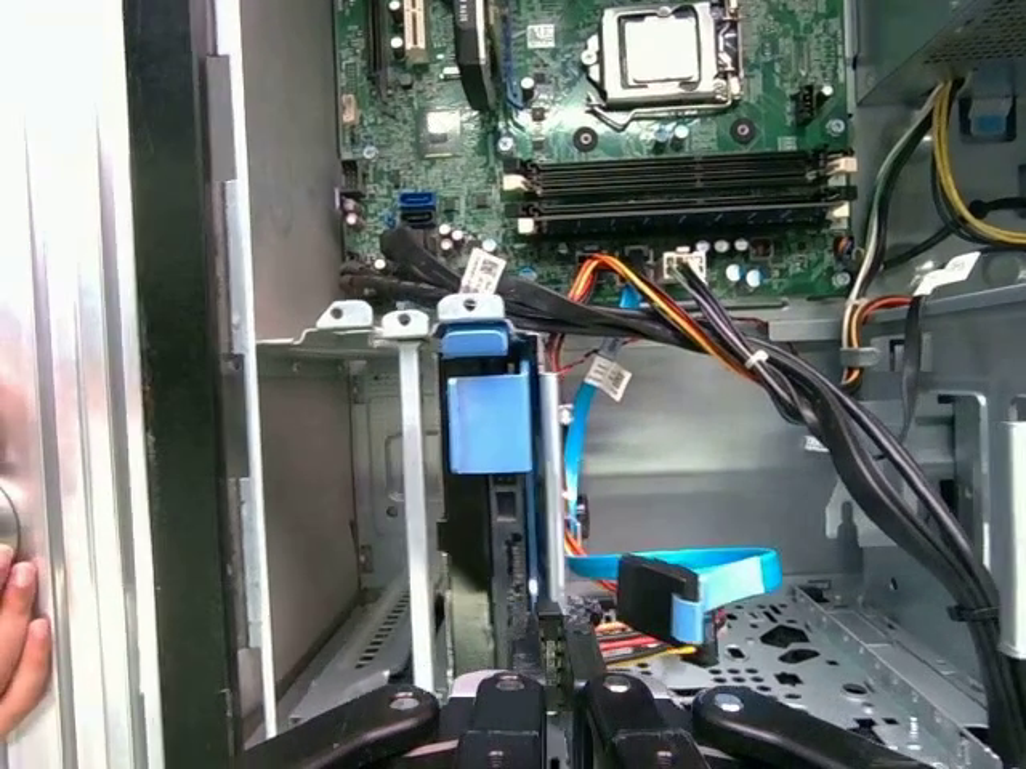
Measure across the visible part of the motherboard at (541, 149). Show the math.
True span ≈ 24.2 cm
Edges: (340, 149), (848, 149)
Span in the image = 848 - 340 = 508 px
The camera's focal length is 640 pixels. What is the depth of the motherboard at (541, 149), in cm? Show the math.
Distance from the camera = focal length * true span / span in the image = 640 * 24.2 / 508 = 30.5 cm
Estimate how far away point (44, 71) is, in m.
0.335
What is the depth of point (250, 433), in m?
0.162
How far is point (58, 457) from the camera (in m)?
0.341
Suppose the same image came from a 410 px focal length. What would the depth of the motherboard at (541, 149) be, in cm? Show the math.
Distance from the camera = focal length * true span / span in the image = 410 * 24.2 / 508 = 19.5 cm
